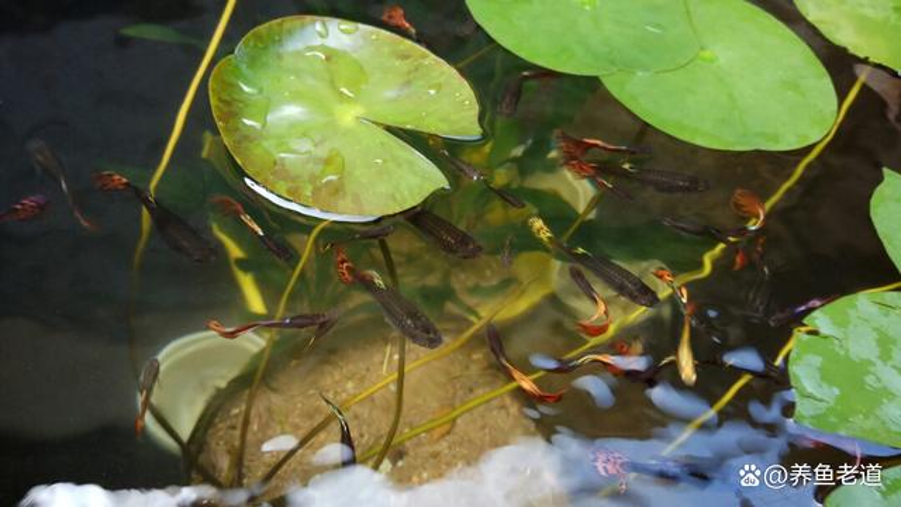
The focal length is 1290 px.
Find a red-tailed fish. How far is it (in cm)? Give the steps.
Location: (57, 173)
Endpoints: (33, 140), (92, 230)
Size in pixels = √((92 − 33)² + (230 − 140)²) = 108 px
Real size ≈ 3.7 cm
Depth = focal length × real size ÷ size in pixels = 1290 × 3.7 ÷ 108 = 44.2 cm
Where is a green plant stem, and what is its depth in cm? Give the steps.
Location: (392, 376)
Endpoints: (262, 480), (532, 280)
Size in pixels = √((532 − 262)² + (480 − 280)²) = 336 px
Real size ≈ 11.5 cm
Depth = focal length × real size ÷ size in pixels = 1290 × 11.5 ÷ 336 = 44.2 cm
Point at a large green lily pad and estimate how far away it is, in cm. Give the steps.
Location: (337, 114)
Endpoints: (210, 92), (480, 134)
Size in pixels = √((480 − 210)² + (134 − 92)²) = 273 px
Real size ≈ 9.2 cm
Depth = focal length × real size ÷ size in pixels = 1290 × 9.2 ÷ 273 = 43.5 cm
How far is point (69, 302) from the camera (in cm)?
42.7
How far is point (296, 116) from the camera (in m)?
0.431
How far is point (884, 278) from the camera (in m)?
0.461
